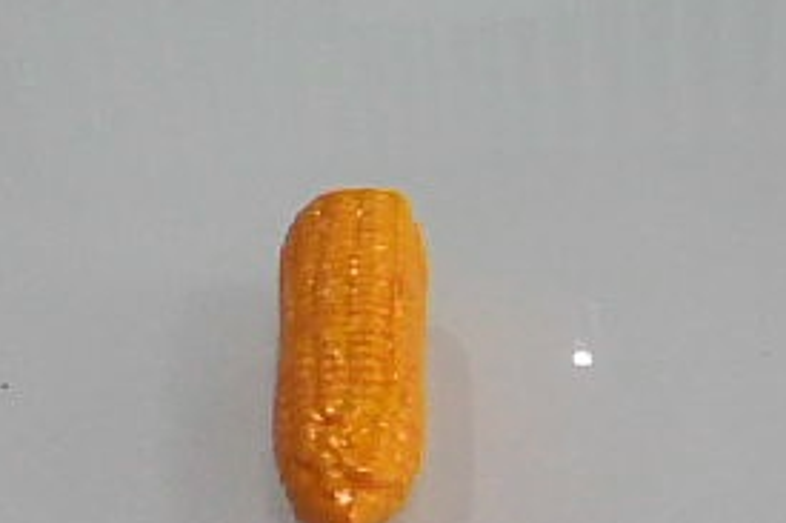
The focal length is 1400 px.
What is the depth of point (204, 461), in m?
0.397
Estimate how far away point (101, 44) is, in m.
0.682
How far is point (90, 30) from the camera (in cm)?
69.8
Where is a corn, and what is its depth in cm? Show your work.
Position in the image: (352, 258)
Opposite edges: (279, 363), (422, 365)
Apparent size = sqrt((422 - 279)^2 + (365 - 363)^2) = 143 px
Physical size: about 3.8 cm
Distance from the camera = focal length * physical size / apparent size = 1400 * 3.8 / 143 = 37.2 cm
